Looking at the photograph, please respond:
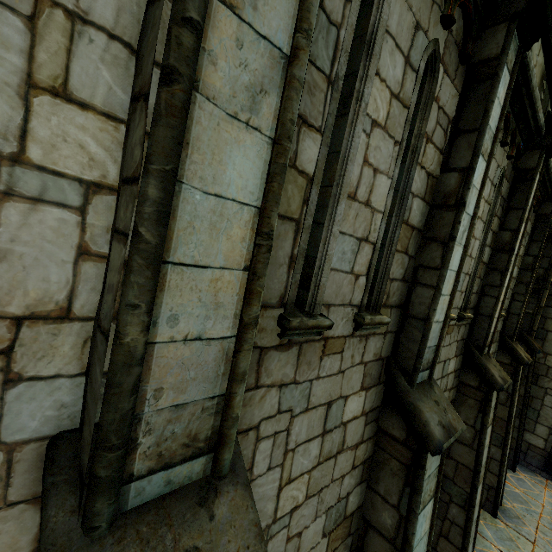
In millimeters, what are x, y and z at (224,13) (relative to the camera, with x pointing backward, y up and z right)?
(-985, 938, -183)

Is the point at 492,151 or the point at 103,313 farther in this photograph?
the point at 492,151

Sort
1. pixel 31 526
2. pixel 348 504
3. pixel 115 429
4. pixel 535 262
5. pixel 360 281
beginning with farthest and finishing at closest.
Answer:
pixel 535 262 > pixel 348 504 > pixel 360 281 > pixel 31 526 > pixel 115 429

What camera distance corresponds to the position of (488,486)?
24.9 feet

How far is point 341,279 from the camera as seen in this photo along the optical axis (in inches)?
89.7

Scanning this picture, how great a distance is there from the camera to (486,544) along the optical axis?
6.60m

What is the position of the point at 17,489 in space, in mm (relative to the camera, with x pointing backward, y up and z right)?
(-1117, -864, -1046)

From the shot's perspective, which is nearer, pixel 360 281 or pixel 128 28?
pixel 128 28

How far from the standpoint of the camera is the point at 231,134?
3.60 feet

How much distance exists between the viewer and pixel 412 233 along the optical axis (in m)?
2.94

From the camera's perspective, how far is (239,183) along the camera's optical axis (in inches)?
45.9

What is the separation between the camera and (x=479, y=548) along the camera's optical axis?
21.2 ft

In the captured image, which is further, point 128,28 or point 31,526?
point 31,526

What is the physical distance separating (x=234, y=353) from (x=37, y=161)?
1.07 meters

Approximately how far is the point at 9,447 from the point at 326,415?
2164 mm

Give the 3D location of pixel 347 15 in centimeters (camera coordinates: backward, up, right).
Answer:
(-172, 162, 44)

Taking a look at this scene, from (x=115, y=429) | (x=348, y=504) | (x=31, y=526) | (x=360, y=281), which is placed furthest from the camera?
(x=348, y=504)

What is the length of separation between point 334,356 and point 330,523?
189 centimetres

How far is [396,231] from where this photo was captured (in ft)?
8.83

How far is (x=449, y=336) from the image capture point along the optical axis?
15.3ft

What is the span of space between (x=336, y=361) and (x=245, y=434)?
103cm

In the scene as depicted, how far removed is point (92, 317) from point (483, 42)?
4.24 meters

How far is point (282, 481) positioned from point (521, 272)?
862 cm
